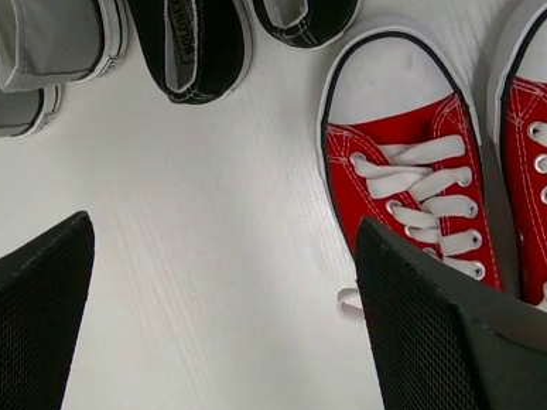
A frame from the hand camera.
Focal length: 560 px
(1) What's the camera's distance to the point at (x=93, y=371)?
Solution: 41.4 cm
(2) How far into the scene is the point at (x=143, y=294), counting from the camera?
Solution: 39.1 cm
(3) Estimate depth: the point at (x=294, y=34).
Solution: 25.8 cm
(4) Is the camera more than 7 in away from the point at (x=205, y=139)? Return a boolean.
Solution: true
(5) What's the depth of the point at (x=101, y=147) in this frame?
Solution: 36.7 cm
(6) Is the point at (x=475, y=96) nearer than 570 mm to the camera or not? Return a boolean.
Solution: true
